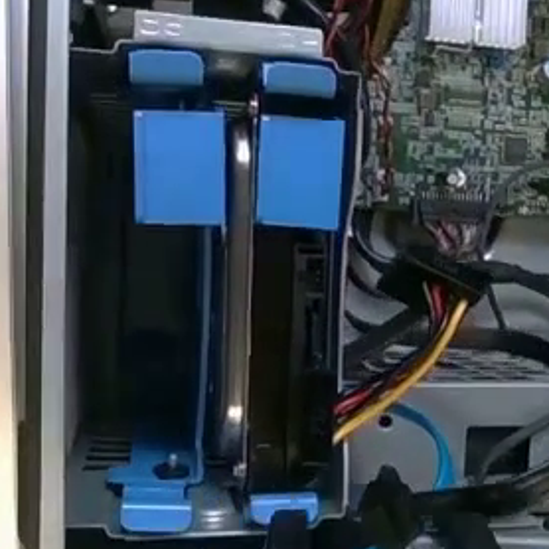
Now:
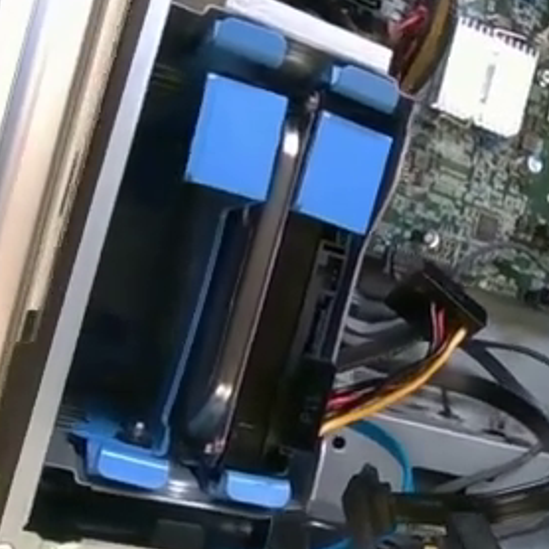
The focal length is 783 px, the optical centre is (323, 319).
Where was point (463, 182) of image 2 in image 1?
[478, 109]
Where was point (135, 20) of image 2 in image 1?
[37, 84]
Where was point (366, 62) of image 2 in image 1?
[296, 51]
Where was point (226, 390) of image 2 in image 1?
[237, 413]
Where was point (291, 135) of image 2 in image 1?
[242, 142]
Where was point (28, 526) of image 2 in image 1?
out of view
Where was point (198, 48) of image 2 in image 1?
[121, 84]
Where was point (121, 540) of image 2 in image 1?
out of view
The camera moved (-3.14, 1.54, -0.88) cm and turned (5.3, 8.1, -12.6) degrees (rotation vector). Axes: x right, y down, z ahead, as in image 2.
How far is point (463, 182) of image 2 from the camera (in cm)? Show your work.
Match in image 1: (478, 109)
Lens distortion: small
Without the rotation = (478, 109) rotated by (-5.3, -8.1, 12.6) degrees = (397, 213)
Parallax in x = 397 − 463 = -66 px
Pixels from centre = 397 − 323 = 74 px
Depth = (focal length × move right − pixels from centre × move ahead) ÷ parallax = (783 × (-3.14) − 74 × (-0.88)) ÷ (-66) = (-2458.62 − (-65.12)) ÷ (-66) = -2393.5 ÷ (-66) = 36.3 cm
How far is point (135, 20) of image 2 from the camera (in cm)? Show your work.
Match in image 1: (37, 84)
Lens distortion: small
Without the rotation = (37, 84) rotated by (-5.3, -8.1, 12.6) degrees = (-31, 79)
Parallax in x = -31 − 135 = -166 px
Pixels from centre = -31 − 323 = -354 px
Depth = (focal length × move right − pixels from centre × move ahead) ÷ parallax = (783 × (-3.14) − (-354) × (-0.88)) ÷ (-166) = (-2458.62 − 311.52) ÷ (-166) = -2770.14 ÷ (-166) = 16.7 cm
